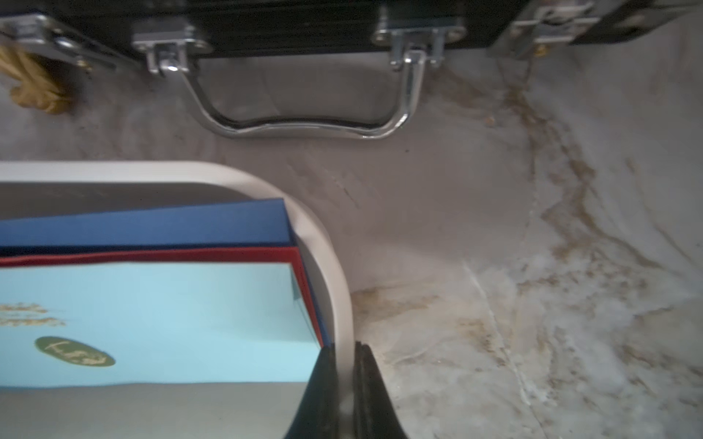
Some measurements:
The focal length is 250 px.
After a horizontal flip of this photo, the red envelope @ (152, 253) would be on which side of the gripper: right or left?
right
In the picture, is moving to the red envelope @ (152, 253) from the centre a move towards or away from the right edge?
away from
